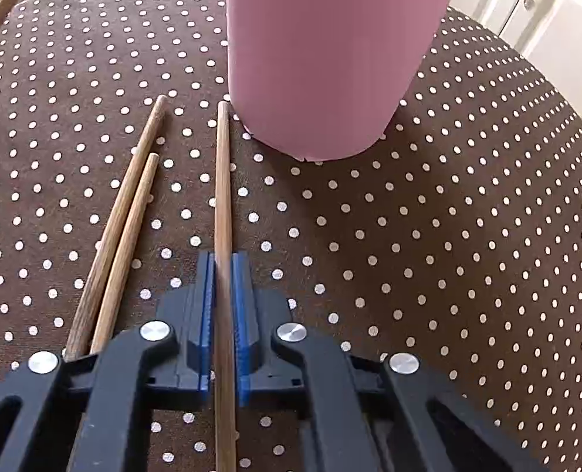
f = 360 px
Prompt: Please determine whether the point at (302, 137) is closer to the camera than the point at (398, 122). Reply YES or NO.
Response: YES.

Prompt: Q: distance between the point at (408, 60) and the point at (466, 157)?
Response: 75 millimeters.

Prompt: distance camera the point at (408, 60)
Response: 105 millimeters.

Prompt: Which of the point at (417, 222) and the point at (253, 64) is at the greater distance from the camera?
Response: The point at (417, 222).

